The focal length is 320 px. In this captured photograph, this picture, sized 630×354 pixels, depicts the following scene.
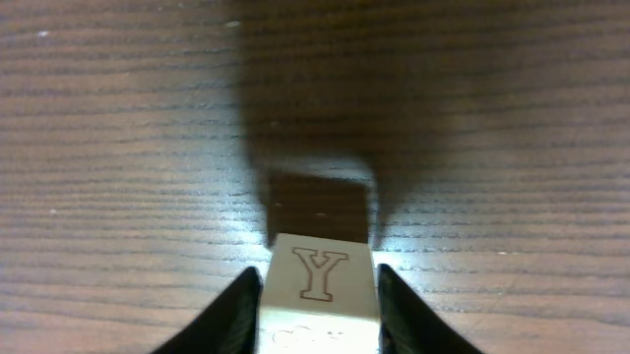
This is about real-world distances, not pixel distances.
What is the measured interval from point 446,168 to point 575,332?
0.085 metres

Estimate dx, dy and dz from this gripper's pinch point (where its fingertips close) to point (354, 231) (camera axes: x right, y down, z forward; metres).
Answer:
(0.014, -0.017, 0.008)

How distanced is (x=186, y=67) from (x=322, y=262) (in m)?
0.064

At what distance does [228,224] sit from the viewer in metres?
0.105

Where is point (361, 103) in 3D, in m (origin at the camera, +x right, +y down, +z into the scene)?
(0.013, -0.019, 0.085)

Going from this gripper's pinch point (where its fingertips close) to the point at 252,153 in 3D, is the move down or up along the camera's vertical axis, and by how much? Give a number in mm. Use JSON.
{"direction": "up", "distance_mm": 41}

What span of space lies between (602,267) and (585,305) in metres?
0.017

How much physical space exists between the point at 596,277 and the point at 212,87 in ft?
0.439

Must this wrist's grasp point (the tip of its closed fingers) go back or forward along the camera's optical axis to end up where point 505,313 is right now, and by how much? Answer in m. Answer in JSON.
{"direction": "forward", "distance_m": 0.018}

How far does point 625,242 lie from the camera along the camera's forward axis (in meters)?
0.097

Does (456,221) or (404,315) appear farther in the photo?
(456,221)

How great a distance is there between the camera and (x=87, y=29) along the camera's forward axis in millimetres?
82

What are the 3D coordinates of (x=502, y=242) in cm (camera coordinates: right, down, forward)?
(6.0, 2.1, 10.0)

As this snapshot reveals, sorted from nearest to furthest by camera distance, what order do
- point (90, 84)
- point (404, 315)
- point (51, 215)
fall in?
point (404, 315) → point (90, 84) → point (51, 215)

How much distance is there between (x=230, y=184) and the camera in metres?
0.098

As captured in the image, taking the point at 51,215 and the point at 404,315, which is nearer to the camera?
the point at 404,315

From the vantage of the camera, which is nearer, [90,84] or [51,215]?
[90,84]

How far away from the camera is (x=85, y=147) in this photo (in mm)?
97

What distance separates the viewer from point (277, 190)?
3.86 inches

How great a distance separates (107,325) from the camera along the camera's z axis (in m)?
0.133

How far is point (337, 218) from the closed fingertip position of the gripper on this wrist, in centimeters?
2.4

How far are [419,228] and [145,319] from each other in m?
0.114

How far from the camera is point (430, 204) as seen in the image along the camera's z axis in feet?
0.315

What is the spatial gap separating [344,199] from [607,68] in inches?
2.88

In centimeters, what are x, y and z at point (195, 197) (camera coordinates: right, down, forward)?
(-3.7, 0.7, 10.1)

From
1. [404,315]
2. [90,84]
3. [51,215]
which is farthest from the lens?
[51,215]

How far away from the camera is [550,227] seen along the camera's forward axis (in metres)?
0.096
